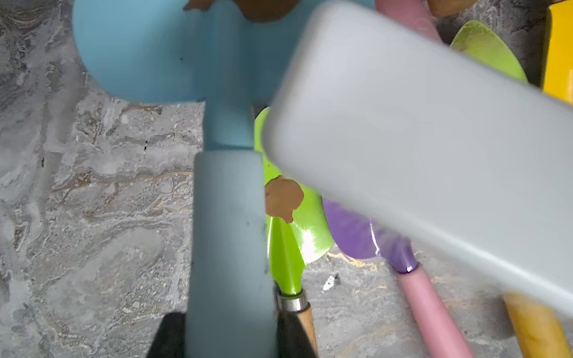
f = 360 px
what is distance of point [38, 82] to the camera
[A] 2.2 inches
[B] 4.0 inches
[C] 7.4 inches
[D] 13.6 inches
C
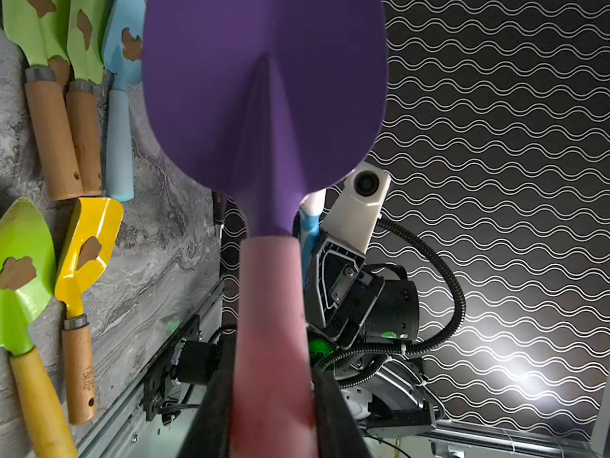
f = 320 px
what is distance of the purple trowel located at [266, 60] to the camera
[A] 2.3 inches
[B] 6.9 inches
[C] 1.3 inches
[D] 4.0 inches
D
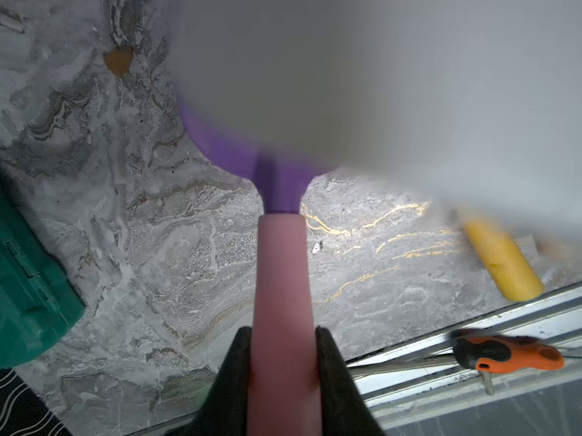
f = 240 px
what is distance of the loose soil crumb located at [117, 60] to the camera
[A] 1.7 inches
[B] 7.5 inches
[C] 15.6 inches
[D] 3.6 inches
B
